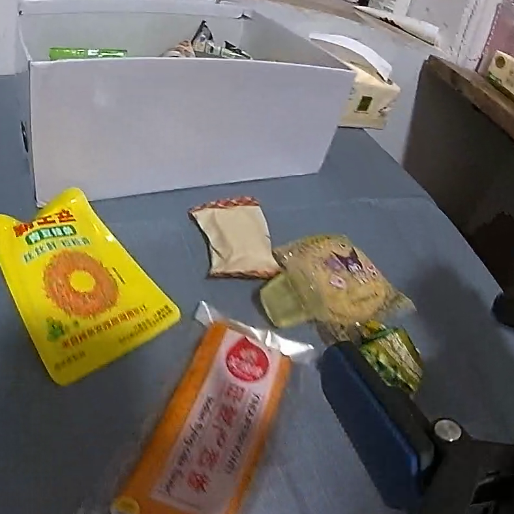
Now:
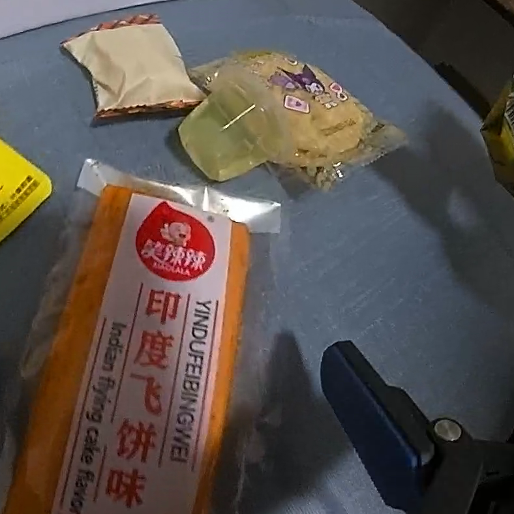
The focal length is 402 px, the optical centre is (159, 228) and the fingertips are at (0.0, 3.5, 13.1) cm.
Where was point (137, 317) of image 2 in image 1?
[220, 396]
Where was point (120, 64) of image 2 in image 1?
[230, 240]
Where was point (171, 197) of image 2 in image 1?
[249, 334]
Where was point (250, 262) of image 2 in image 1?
[288, 378]
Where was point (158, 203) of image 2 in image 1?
[241, 337]
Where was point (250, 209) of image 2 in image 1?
[294, 347]
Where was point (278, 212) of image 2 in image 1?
[310, 352]
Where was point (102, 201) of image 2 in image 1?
[209, 330]
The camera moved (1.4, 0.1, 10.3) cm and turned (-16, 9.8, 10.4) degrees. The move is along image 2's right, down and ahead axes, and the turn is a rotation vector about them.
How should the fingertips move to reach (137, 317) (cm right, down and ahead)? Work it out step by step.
Same point in image 1: (220, 396)
Lens distortion: too large to triangulate
Estimated depth ≈ 11.5 cm
Right of the camera = (x - centre x) × depth / focal length = (137 - 159) × 11.5 / 402 = -0.6 cm
Down from the camera = (y - centre y) × depth / focal length = (317 - 228) × 11.5 / 402 = 2.5 cm
Offset = (right, down, depth) - fingertips = (-0.6, 2.5, 11.5) - (0.0, 3.5, 13.1) = (-0.6, -1.0, -1.6) cm
Is that point where the fingertips would close? maybe
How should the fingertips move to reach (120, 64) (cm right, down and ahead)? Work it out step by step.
Same point in image 1: (230, 240)
Lens distortion: too large to triangulate
Estimated depth ≈ 17.4 cm
Right of the camera ≈ -1.8 cm
Down from the camera ≈ -7.6 cm
Offset = (right, down, depth) - fingertips = (-1.8, -7.6, 17.4) - (0.0, 3.5, 13.1) = (-1.8, -11.1, 4.3) cm
Is that point where the fingertips would close? no
